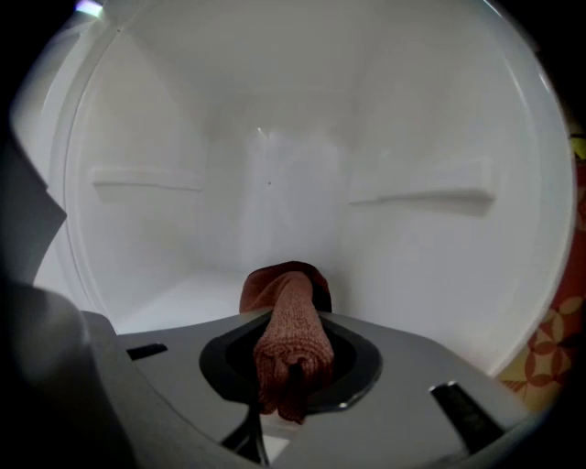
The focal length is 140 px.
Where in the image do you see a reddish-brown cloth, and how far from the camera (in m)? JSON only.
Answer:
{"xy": [288, 340], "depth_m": 0.050}

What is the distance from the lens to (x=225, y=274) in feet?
0.624

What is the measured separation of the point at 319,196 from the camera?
0.156 metres

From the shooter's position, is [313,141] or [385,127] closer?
[385,127]

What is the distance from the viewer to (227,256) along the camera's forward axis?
18.7 centimetres

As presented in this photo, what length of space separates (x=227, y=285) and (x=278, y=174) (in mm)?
162

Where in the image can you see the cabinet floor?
[184, 303]

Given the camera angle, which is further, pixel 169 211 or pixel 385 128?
pixel 169 211

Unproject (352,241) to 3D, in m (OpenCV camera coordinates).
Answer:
(0.064, 0.008, 0.147)

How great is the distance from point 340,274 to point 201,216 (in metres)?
0.201

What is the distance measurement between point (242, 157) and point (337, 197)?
0.422 feet

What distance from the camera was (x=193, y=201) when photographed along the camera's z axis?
0.522ft

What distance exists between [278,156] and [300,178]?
3.8 cm

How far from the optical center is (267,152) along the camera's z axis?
15.2cm

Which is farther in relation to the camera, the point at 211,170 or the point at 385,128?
the point at 211,170

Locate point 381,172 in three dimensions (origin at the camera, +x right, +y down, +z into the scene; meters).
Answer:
(0.078, -0.055, 0.106)

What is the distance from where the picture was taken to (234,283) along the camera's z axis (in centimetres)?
18.2

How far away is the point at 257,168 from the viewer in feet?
0.518

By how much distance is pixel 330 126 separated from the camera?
135 mm
